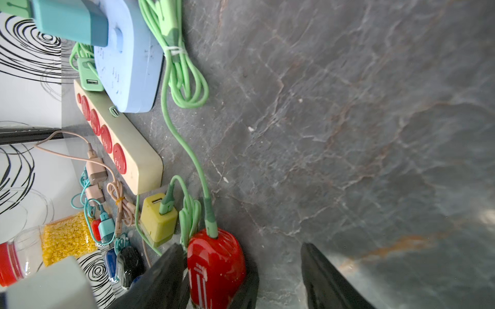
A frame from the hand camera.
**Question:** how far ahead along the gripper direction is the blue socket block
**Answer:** Looks like 10.6 centimetres.

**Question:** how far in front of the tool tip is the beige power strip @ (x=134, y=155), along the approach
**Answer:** Approximately 11.3 centimetres.

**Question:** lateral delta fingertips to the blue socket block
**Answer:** Roughly 10.2 centimetres left.

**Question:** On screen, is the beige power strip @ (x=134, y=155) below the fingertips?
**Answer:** No.

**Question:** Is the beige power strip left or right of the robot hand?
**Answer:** Easy: left.

